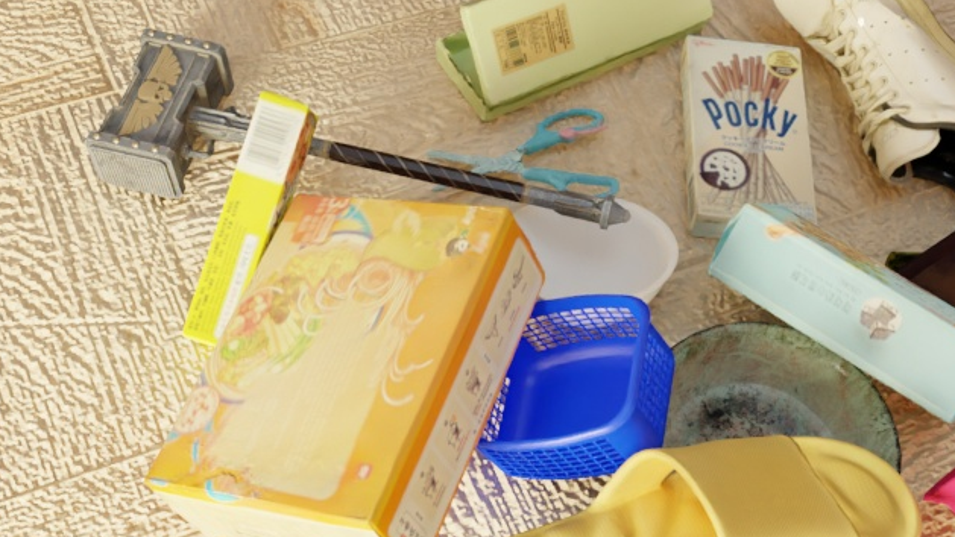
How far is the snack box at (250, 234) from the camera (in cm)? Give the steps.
Edge pixels: (292, 98), (198, 343)
Actual size ≈ 15.0 cm
Size in pixels = sqrt((292 - 198)^2 + (343 - 98)^2) = 262 px
Focal length ≈ 1390 px
Depth = focal length * actual size / size in pixels = 1390 * 15.0 / 262 = 79.6 cm
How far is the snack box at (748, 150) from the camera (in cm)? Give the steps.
Edge pixels: (702, 35), (716, 237)
Actual size ≈ 13.5 cm
Size in pixels = sqrt((716 - 702)^2 + (237 - 35)^2) = 202 px
Depth = focal length * actual size / size in pixels = 1390 * 13.5 / 202 = 92.9 cm
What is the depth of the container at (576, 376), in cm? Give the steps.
Edge pixels: (483, 430), (665, 430)
Actual size ≈ 10.2 cm
Size in pixels = 665 - 483 = 182 px
Depth = focal length * actual size / size in pixels = 1390 * 10.2 / 182 = 77.9 cm
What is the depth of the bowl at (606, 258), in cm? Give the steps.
Edge pixels: (530, 244), (678, 244)
Actual size ≈ 9.0 cm
Size in pixels = 678 - 530 = 148 px
Depth = focal length * actual size / size in pixels = 1390 * 9.0 / 148 = 84.5 cm
